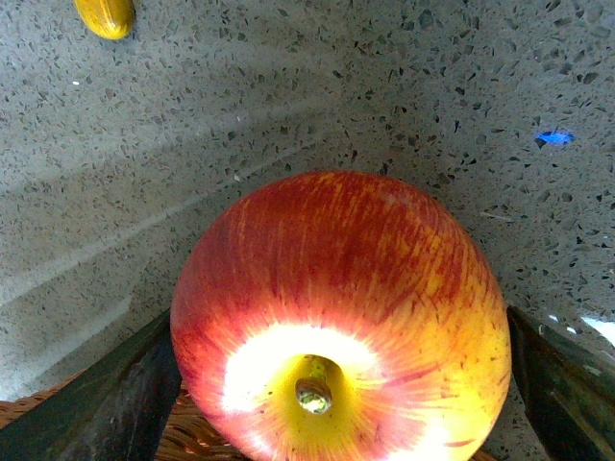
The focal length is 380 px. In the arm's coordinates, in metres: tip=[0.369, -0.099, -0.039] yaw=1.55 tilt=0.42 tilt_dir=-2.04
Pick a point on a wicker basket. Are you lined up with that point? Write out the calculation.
Wicker basket: at (188, 439)
Spot straight below the gripper: (340, 316)
Offset right in the picture ≈ -0.034 m
Offset up in the picture ≈ -0.034 m
Picture right, in the arm's axes = (cos(yaw), sin(yaw)) = (cos(1.55), sin(1.55)) = (0.021, 1.000)
Picture up, in the arm's axes = (-sin(yaw), cos(yaw)) = (-1.000, 0.021)
Move = offset right × picture right + offset up × picture up = -0.034 × (0.021, 1.000) + (-0.034) × (-1.000, 0.021) = (0.033, -0.035) m
Target = tip + move = (0.369, -0.099) + (0.033, -0.035) = (0.402, -0.134) m
Length of the move = √(0.033² + (-0.035)²) = 0.048 m
Lined up (within 0.02 m)? 0.048 ≥ 0.02, so no
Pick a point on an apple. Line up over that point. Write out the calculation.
Apple: at (340, 327)
Spot straight below the gripper: (340, 316)
Offset right in the picture ≈ 0.009 m
Offset up in the picture ≈ 0.020 m, after correcting for the viewing angle (in raw pixels, the point is below the landing spot)
Picture right, in the arm's axes = (cos(yaw), sin(yaw)) = (cos(1.55), sin(1.55)) = (0.021, 1.000)
Picture up, in the arm's axes = (-sin(yaw), cos(yaw)) = (-1.000, 0.021)
Move = offset right × picture right + offset up × picture up = 0.009 × (0.021, 1.000) + 0.020 × (-1.000, 0.021) = (-0.020, 0.009) m
Target = tip + move = (0.369, -0.099) + (-0.020, 0.009) = (0.349, -0.090) m
Length of the move = √((-0.020)² + 0.009²) = 0.022 m
Lined up before the move (within 0.02 m)? 0.022 ≥ 0.02, so no
